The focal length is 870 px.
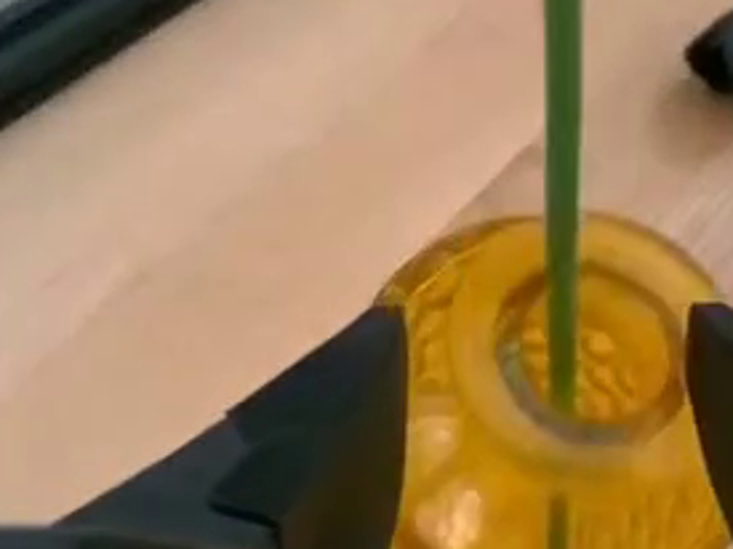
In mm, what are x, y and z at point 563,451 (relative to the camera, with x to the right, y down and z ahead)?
(28, 25, 123)

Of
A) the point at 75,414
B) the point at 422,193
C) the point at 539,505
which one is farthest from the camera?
the point at 422,193

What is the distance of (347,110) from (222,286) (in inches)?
2.67

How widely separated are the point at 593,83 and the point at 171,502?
0.787 ft

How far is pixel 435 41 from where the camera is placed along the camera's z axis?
0.910 ft

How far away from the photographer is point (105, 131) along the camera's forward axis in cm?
25.6

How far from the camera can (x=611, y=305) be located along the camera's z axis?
0.427 feet

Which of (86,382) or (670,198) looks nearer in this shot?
(86,382)

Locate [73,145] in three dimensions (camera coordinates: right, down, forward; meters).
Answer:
(-0.082, -0.037, 0.254)

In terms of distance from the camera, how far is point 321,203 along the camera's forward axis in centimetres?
24.8

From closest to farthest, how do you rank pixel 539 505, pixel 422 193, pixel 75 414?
pixel 539 505
pixel 75 414
pixel 422 193

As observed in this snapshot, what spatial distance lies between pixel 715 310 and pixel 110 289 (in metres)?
0.173

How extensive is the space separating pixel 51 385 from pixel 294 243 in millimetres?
70

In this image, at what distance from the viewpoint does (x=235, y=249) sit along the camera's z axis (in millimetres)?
241

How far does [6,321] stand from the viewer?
230mm

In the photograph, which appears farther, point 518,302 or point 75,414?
point 75,414

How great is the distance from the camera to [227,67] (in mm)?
269

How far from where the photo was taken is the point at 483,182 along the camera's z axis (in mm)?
254

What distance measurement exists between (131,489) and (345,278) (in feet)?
0.563

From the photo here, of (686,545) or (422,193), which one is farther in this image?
(422,193)

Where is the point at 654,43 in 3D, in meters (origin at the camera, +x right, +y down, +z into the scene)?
(0.099, -0.079, 0.282)

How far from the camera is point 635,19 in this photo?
286mm
